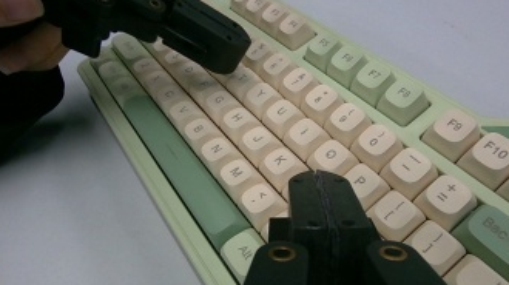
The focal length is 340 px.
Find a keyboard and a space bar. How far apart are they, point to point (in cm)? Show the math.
Keyboard: pixel (478, 190), depth ≈ 13.5 cm
Space bar: pixel (215, 211), depth ≈ 14.6 cm
Gap across the image ≈ 11.0 cm
Depth gap = 14.6 - 13.5 = 1.1 cm
Straight-line distance = √(gap across the image² + depth gap²) = √(11.0² + 1.1²) = 11.1 cm
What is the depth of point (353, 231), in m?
0.072
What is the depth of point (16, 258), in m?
0.184
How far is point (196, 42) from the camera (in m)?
0.159
